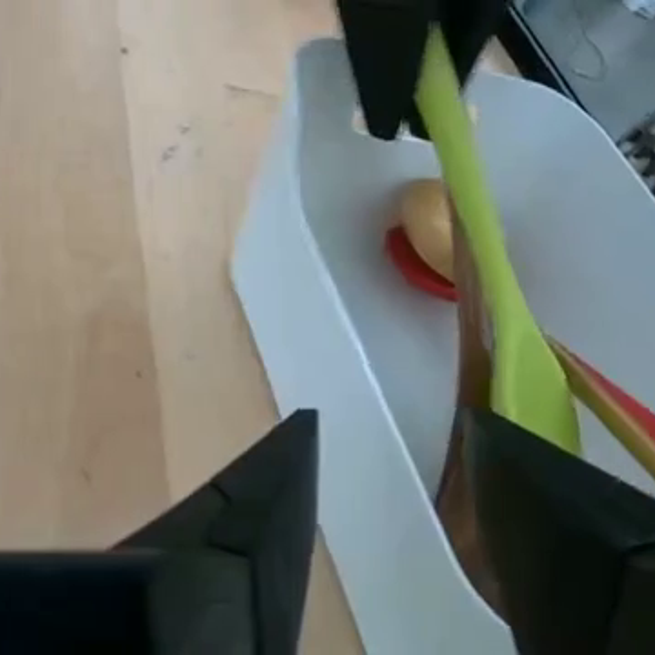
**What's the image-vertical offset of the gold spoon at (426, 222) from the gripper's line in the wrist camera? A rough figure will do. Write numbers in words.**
up two centimetres

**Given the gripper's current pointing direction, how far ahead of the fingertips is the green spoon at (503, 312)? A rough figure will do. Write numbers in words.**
six centimetres

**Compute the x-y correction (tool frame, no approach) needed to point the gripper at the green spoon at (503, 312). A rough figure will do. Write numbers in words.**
right four centimetres, then up zero centimetres

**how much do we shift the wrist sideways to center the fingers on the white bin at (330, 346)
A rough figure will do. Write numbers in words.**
left one centimetre

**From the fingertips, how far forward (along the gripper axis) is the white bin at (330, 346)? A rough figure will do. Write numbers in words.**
five centimetres

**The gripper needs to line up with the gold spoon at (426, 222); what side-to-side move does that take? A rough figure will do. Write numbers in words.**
right two centimetres

